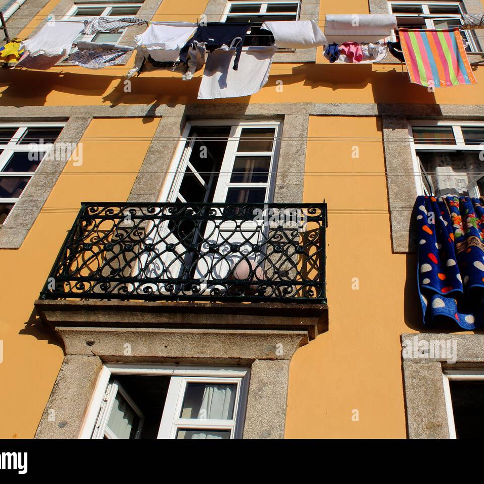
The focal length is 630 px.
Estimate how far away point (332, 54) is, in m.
7.164
